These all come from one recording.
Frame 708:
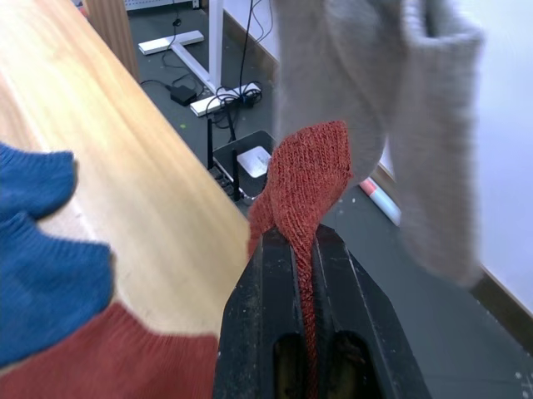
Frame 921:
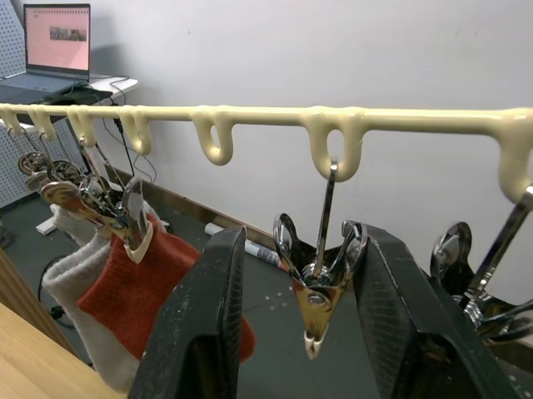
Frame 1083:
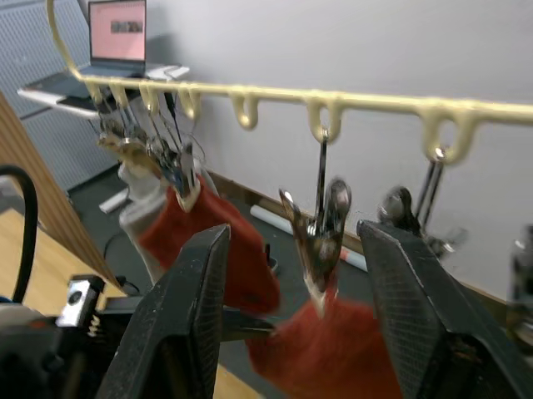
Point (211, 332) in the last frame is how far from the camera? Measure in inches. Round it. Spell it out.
Three inches.
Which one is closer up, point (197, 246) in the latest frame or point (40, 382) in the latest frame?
Point (197, 246) in the latest frame.
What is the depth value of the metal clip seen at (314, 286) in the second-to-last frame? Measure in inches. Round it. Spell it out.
Four inches.
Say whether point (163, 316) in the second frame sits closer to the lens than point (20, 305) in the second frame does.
Yes.
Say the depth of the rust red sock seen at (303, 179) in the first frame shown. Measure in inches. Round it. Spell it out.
Four inches.
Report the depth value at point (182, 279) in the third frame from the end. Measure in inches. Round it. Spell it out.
Nine inches.
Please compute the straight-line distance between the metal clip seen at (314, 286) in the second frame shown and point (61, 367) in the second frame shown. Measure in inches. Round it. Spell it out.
Thirteen inches.
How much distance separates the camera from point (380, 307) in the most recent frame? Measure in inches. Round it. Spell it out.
Three inches.
